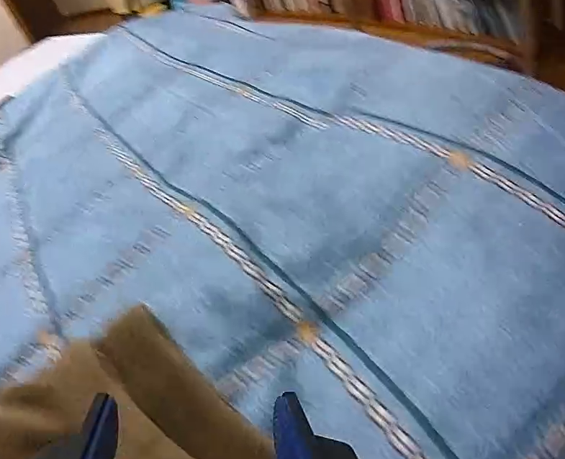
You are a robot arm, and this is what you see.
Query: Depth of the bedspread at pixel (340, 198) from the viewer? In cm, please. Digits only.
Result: 26.5
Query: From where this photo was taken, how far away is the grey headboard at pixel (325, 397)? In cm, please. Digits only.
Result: no grey headboard in view
